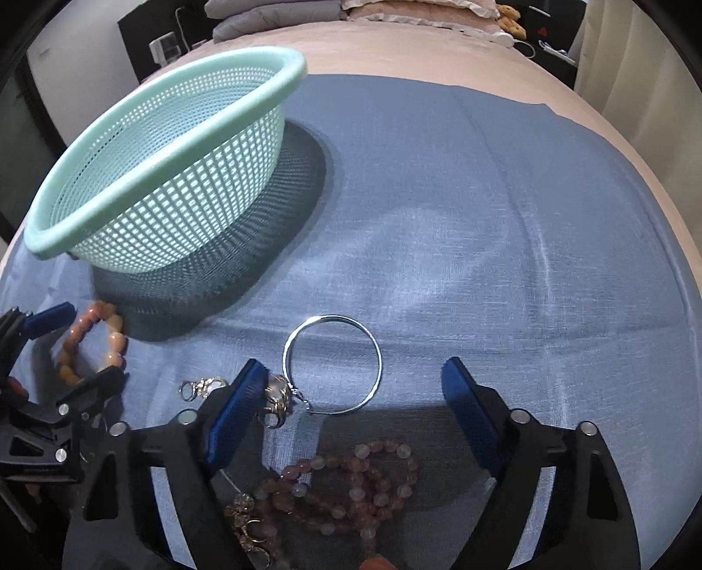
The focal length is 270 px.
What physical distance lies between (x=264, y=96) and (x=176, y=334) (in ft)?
0.393

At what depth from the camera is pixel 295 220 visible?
5.69 inches

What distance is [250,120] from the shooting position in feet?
0.254

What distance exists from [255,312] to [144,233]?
0.213 ft

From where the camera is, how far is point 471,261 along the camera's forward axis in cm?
12.8

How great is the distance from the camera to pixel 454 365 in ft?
0.320

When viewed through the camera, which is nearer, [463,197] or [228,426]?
[228,426]

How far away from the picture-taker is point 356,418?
10.1 cm

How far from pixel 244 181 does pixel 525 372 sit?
161mm

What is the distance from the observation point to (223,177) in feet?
0.322

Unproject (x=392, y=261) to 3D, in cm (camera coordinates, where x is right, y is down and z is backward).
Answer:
(2.0, -1.5, -13.1)

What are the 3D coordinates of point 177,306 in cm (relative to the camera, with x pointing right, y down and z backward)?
(-9.4, 0.8, -12.5)

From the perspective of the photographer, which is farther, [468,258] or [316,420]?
[468,258]

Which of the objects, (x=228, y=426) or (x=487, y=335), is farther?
(x=487, y=335)

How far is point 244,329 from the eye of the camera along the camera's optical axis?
0.391 ft

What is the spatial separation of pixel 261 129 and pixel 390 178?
8.7cm

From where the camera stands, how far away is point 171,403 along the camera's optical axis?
10.3 centimetres

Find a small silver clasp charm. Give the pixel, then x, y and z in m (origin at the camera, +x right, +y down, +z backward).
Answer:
(200, 388), at (-0.070, 0.045, -0.106)

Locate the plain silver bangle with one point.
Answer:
[334,364]
